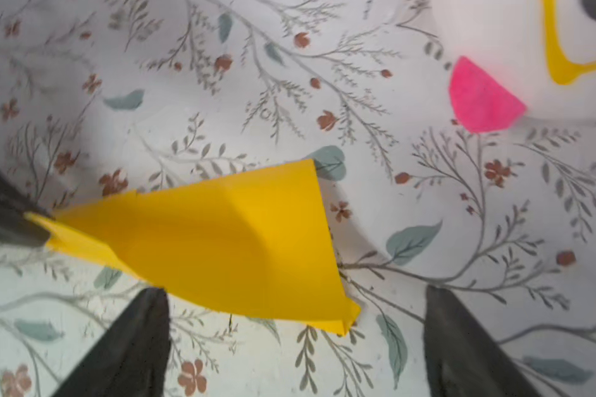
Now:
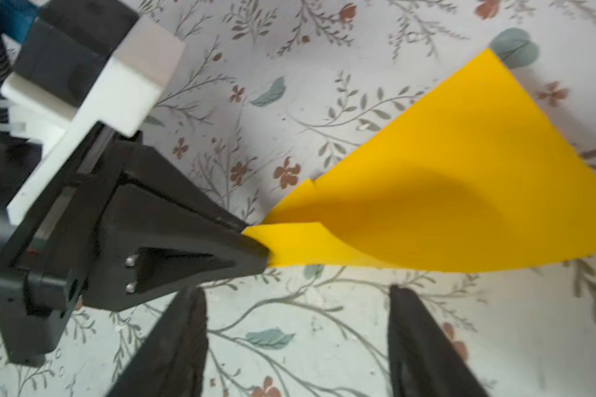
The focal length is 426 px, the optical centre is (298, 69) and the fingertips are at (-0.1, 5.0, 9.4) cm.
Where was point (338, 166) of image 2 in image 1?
[157, 196]
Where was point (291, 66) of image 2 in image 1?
[155, 85]
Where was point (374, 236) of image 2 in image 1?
[157, 265]
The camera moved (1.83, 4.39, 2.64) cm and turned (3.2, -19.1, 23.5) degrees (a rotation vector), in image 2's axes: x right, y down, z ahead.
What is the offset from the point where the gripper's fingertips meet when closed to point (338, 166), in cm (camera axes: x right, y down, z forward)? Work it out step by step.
In image 1: (157, 196)
Lens distortion: small
Without the rotation = (157, 196) rotated by (-3.2, 19.1, -23.5) degrees = (364, 234)
Parallax in y = 234 - 166 = 68 px
Pixels from centre = 234 - 69 = 165 px
Depth = (focal length × move down - pixels from centre × move ahead) / parallax = (426 × 4.39 - 165 × 2.64) / 68 = (1870.14 - 435.6) / 68 = 1434.54 / 68 = 21.1 cm
Right of the camera ≈ 1.9 cm
Down from the camera ≈ 4.5 cm
From the fingertips = (right, down, depth) - fingertips = (1.9, 4.5, 21.1) - (-0.1, 5.0, 9.4) = (2.0, -0.5, 11.7) cm
Between the fingers? no
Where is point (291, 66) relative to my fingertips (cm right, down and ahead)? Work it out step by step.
In image 1: (155, 85)
Lens distortion: small
Without the rotation = (155, 85) rotated by (-3.2, 19.1, -23.5) degrees = (320, 132)
Parallax in y = 132 - 66 = 66 px
Pixels from centre = 132 - 69 = 63 px
Depth = (focal length × move down - pixels from centre × move ahead) / parallax = (426 × 4.39 - 63 × 2.64) / 66 = (1870.14 - 166.32) / 66 = 1703.82 / 66 = 25.8 cm
Right of the camera = (x - centre x) × depth / focal length = (291 - 298) × 25.8 / 426 = -0.4 cm
Down from the camera = (y - centre y) × depth / focal length = (66 - 69) × 25.8 / 426 = -0.2 cm
From the fingertips = (right, down, depth) - fingertips = (-0.4, -0.2, 25.8) - (-0.1, 5.0, 9.4) = (-0.3, -5.2, 16.4) cm
Between the fingers? no
